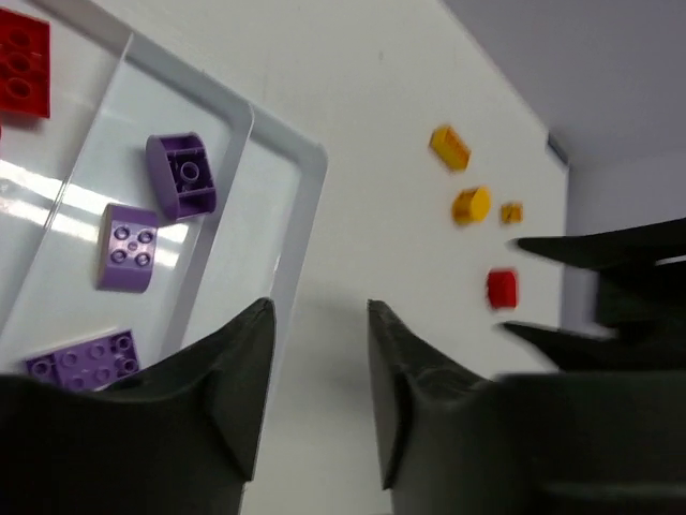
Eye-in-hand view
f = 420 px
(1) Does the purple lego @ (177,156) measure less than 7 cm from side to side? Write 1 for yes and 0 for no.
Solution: 1
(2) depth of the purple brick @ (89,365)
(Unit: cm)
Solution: Depth: 27.6 cm.
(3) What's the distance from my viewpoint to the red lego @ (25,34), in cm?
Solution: 26.0 cm or so.
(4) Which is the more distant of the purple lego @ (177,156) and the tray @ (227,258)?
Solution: The tray.
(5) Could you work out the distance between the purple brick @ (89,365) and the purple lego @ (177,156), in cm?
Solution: It's about 15.6 cm.
